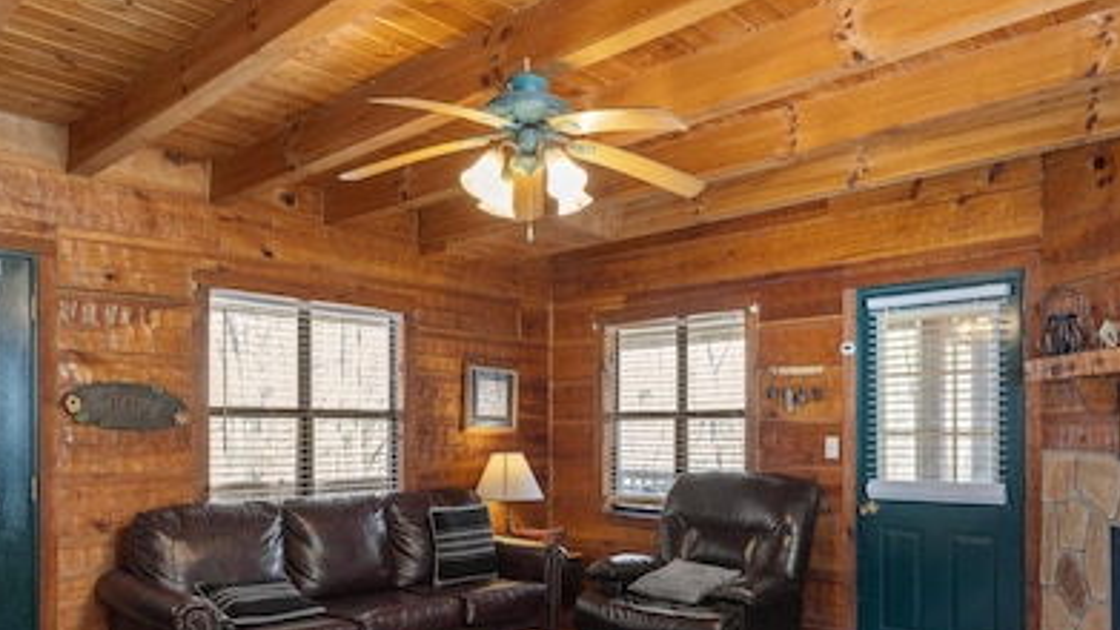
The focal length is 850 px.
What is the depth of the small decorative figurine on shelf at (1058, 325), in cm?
370.5
